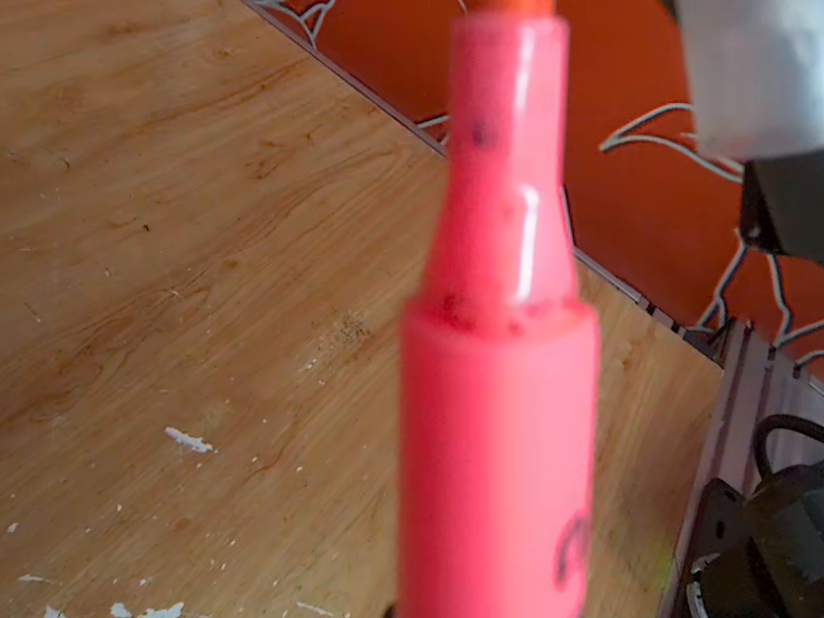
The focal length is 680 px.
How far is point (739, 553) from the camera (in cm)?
43.0
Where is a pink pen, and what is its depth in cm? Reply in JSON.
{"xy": [505, 183], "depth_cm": 4.7}
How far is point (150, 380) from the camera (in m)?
0.417
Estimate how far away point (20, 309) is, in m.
0.413
